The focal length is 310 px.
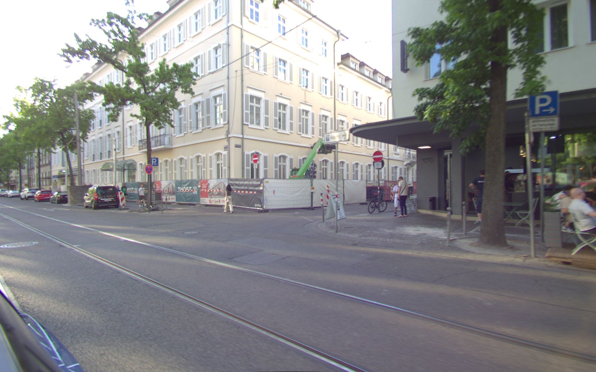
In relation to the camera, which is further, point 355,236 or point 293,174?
point 293,174

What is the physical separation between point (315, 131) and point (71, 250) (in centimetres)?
2245

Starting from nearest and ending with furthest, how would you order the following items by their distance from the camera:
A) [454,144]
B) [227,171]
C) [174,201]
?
[454,144] < [227,171] < [174,201]

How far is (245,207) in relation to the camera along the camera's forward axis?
19265 mm

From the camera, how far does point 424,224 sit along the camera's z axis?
10925 millimetres

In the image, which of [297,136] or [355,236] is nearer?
[355,236]

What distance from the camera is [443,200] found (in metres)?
14.1

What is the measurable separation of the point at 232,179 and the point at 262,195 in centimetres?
376

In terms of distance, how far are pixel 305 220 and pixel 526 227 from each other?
26.6 ft

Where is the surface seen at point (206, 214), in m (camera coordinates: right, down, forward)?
(-5.05, 1.66, 17.93)

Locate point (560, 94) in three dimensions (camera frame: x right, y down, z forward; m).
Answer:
(6.19, -2.03, 7.18)

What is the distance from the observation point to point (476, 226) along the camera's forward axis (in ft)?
32.6

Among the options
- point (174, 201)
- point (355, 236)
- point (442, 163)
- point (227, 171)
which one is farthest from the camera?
point (174, 201)

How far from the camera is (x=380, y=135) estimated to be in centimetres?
1325

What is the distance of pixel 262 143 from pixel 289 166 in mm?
3362

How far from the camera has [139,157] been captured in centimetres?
3140

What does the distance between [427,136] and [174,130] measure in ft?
68.6

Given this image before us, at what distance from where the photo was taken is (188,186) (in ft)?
78.2

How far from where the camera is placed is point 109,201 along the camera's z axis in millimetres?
24087

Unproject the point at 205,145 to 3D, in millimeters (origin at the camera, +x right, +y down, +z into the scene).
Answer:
(-6634, -2919, 23380)

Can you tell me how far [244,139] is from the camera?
21.8 m

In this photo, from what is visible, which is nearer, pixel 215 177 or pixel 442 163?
pixel 442 163

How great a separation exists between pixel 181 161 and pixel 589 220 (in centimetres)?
2570
